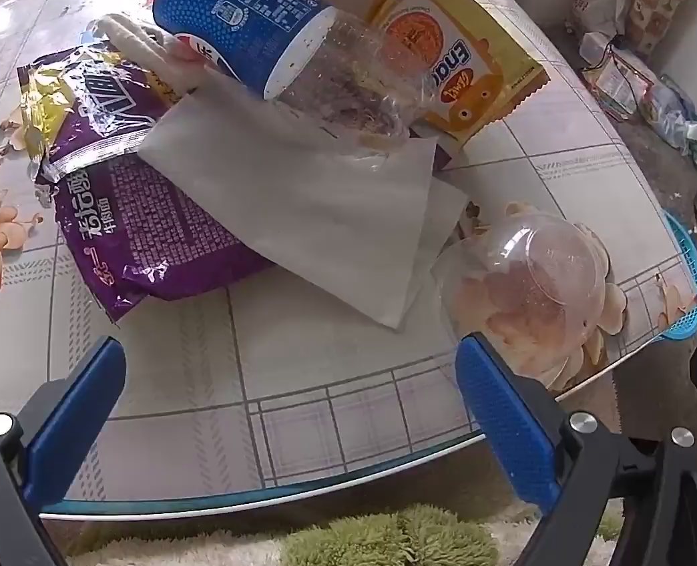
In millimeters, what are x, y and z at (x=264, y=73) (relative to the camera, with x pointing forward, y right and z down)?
(174, -39, -99)

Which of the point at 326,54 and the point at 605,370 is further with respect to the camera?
the point at 605,370

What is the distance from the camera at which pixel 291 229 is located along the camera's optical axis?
19.8 cm

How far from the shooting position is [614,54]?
3.389 feet

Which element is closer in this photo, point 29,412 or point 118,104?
point 29,412

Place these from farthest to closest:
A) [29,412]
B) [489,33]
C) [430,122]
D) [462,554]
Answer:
[430,122], [489,33], [462,554], [29,412]

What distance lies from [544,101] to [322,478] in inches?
11.83

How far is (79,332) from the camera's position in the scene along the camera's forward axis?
17.4cm

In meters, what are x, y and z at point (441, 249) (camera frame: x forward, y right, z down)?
(0.211, 0.049, -0.017)

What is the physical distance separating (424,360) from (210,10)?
0.195 metres

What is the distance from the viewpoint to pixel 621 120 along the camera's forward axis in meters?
1.045

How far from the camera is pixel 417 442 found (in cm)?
17.2

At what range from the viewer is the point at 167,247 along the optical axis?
0.560 feet

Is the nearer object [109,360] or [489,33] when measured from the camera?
[109,360]

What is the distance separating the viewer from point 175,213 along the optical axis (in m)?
0.176

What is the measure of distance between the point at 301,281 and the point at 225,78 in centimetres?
11.8

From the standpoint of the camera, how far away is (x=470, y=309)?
197mm

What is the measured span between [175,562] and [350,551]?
3.26 inches

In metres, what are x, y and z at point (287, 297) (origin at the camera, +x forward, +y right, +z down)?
(0.195, -0.029, 0.007)

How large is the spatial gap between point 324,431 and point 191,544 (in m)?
0.092

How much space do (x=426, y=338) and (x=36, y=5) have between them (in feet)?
1.800

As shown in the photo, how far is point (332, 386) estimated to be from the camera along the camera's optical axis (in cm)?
17.8

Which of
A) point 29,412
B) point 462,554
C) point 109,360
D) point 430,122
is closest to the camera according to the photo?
point 29,412
